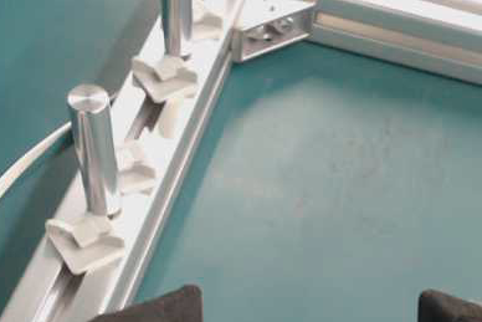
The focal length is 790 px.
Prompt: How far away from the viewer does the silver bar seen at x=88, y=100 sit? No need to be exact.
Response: The silver bar seen at x=88, y=100 sits about 232 mm away.

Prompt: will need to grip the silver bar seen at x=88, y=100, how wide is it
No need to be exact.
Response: 11 mm

